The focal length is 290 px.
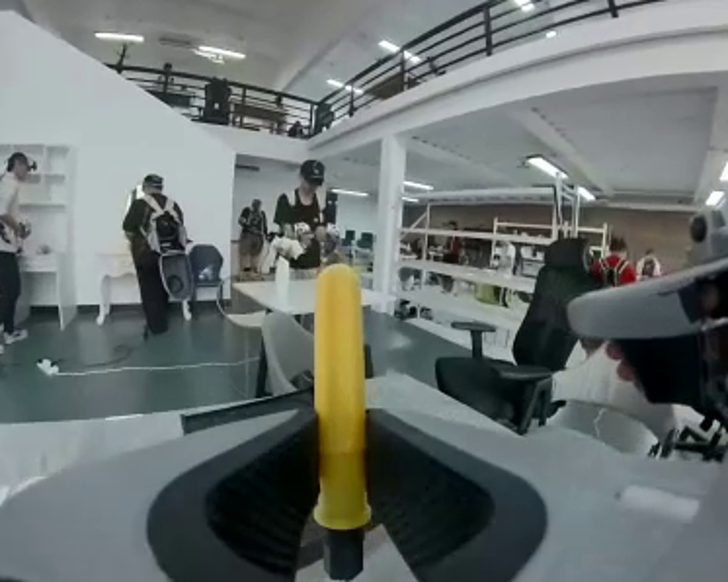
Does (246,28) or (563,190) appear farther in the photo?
(246,28)

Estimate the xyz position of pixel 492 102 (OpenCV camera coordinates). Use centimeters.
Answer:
(124.7, -174.7, 235.4)

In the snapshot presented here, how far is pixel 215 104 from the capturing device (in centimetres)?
434.0

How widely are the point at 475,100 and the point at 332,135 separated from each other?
2.828 meters

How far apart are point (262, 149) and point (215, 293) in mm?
2939

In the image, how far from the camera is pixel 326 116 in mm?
5530

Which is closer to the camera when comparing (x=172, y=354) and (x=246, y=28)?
(x=172, y=354)

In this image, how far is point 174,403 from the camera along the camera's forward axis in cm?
168.9

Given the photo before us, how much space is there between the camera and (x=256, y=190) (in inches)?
224.65

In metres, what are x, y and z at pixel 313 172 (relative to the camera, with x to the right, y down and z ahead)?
(-0.349, -0.823, 1.924)

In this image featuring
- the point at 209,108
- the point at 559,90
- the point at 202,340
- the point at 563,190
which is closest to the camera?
the point at 559,90

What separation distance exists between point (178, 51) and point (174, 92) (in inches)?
120.72

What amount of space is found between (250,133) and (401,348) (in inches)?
175.69

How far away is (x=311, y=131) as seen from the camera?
18.267 feet

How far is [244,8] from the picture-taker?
444.2cm

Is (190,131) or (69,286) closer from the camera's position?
(69,286)

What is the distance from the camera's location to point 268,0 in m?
4.336

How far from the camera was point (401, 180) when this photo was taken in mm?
3752

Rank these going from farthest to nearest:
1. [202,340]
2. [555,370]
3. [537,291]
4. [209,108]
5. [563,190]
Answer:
[209,108], [202,340], [563,190], [537,291], [555,370]

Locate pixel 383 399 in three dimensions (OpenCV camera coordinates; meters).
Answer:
(0.047, 0.253, 0.671)

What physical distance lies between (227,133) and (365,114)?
248.0 centimetres

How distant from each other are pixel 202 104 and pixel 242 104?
2.533 ft

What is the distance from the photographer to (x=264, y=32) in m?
5.317
